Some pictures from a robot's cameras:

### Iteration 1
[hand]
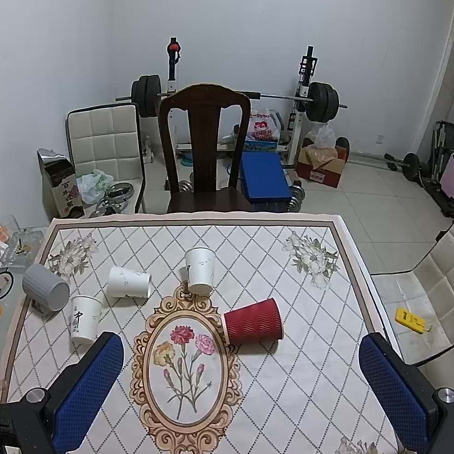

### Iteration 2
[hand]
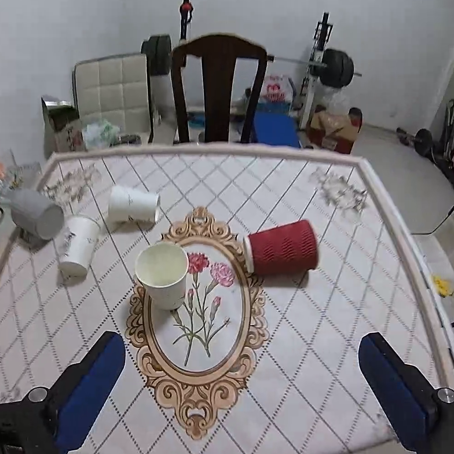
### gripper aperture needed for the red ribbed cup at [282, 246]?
The physical width of the red ribbed cup at [282, 246] comes out to 10.3 centimeters.

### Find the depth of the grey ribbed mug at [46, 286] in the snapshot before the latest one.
The grey ribbed mug at [46, 286] in the snapshot before the latest one lies at roughly 51.2 centimeters from the camera.

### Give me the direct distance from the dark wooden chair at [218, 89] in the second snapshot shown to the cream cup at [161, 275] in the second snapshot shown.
The segment joining the dark wooden chair at [218, 89] in the second snapshot shown and the cream cup at [161, 275] in the second snapshot shown has a length of 105.2 centimeters.

